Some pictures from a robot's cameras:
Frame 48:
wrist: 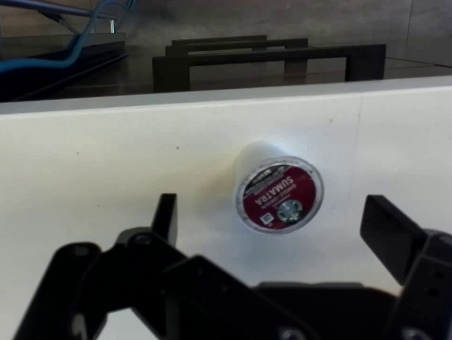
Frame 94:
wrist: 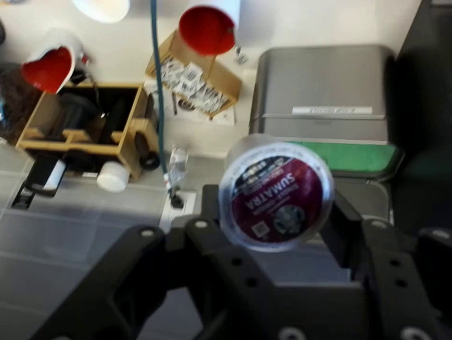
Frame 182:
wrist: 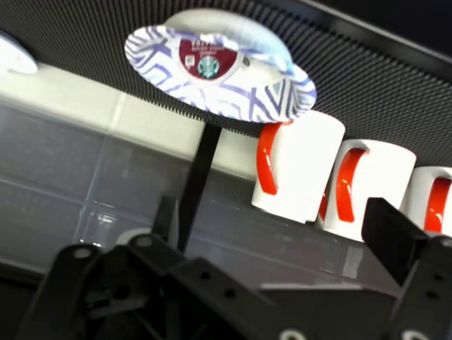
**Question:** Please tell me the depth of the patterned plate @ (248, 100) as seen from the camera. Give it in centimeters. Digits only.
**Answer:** 32.4

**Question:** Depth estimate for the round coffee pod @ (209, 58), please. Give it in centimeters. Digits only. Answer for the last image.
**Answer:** 29.5

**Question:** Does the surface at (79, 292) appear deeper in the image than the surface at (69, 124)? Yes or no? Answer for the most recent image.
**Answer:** no

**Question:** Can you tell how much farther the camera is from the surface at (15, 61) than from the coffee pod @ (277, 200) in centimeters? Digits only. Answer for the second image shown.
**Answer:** 65.4

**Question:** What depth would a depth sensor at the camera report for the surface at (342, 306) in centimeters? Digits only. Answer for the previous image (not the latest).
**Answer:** 9.1

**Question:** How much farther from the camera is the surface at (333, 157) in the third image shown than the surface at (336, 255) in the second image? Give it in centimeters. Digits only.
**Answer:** 23.7

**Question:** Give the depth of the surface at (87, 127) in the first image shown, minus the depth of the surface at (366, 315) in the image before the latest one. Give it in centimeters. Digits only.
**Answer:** 12.1

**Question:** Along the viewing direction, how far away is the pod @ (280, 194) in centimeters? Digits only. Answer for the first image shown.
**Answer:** 19.3

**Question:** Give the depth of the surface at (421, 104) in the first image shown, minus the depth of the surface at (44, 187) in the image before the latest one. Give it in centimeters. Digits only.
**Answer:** -51.2

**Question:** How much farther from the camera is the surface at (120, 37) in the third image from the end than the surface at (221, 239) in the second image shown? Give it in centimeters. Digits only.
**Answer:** 70.1

